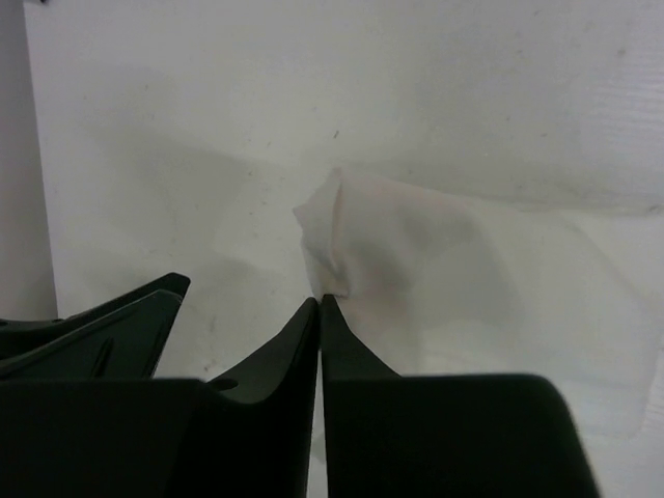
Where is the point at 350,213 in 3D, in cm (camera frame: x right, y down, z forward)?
(1.0, -2.5, 26.1)

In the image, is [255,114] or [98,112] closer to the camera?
[255,114]

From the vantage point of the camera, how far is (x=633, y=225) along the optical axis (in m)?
0.186

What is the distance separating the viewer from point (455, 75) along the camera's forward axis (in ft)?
0.698

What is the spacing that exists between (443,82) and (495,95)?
29 mm

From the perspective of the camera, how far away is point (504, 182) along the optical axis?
0.693 ft

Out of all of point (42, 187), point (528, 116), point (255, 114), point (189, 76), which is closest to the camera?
point (528, 116)

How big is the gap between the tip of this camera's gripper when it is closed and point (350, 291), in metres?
0.118

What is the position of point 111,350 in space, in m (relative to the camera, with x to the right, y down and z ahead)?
(-0.108, 0.047, 0.196)

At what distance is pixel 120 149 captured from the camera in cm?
37.9

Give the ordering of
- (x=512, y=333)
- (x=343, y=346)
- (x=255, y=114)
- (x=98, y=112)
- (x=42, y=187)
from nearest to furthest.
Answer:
(x=343, y=346) → (x=512, y=333) → (x=255, y=114) → (x=98, y=112) → (x=42, y=187)

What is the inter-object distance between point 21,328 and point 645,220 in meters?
0.333

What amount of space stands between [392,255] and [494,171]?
75 mm

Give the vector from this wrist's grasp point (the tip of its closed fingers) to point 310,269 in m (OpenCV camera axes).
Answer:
(-0.011, -0.008, 0.136)

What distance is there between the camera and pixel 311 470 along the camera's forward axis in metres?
0.061

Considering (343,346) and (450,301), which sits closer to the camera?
(343,346)

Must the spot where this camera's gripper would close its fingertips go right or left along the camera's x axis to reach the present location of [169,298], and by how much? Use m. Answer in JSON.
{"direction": "left", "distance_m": 0.077}

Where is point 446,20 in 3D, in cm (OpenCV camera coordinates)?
(5.9, -12.1, 21.0)

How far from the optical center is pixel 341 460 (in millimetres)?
30

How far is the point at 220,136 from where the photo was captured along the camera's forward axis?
12.17 inches

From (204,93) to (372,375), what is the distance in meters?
0.291

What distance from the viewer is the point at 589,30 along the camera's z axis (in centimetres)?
18.0

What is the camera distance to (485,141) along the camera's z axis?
212mm

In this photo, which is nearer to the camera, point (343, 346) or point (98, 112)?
point (343, 346)

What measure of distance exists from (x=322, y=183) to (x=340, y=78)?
0.214 ft

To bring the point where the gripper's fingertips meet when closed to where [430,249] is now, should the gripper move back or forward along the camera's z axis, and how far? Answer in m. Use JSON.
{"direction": "forward", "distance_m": 0.089}

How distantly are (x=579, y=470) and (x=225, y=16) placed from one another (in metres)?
0.326
